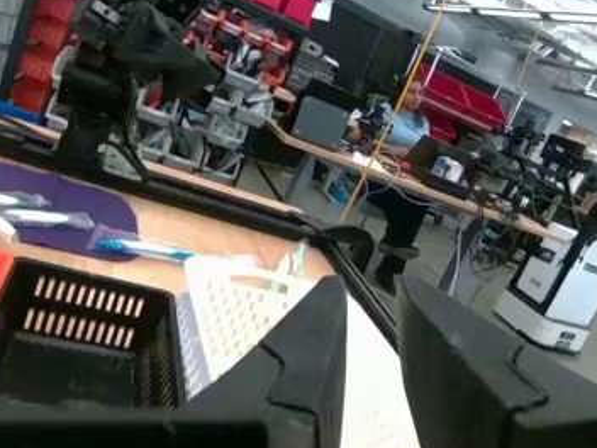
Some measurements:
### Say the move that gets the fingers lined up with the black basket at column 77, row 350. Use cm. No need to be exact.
Move the gripper 18 centimeters to the left and 18 centimeters down.

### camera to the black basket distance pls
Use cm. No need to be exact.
About 39 centimeters.

